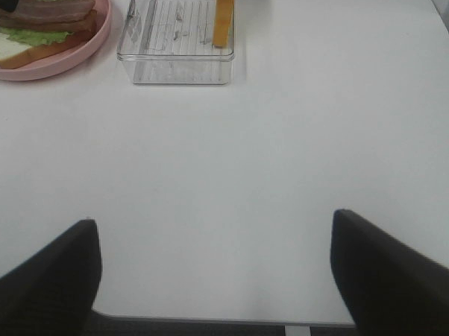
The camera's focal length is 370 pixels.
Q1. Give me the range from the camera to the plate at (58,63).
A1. approximately 44.0 centimetres

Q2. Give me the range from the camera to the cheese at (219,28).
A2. approximately 45.6 centimetres

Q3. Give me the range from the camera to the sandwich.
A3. approximately 46.1 centimetres

